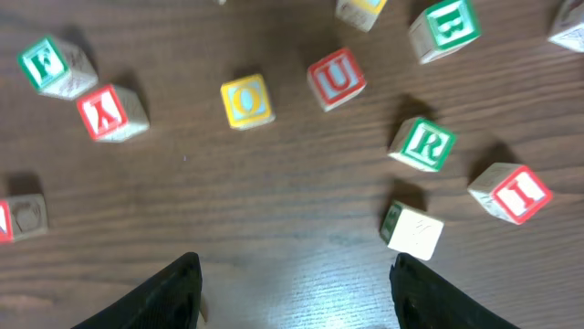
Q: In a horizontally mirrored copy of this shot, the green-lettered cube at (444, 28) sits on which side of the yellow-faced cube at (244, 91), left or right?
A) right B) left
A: B) left
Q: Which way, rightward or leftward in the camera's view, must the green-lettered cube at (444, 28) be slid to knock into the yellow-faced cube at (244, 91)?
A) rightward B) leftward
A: B) leftward
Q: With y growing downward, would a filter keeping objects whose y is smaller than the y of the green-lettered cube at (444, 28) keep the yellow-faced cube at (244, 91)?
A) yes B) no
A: B) no
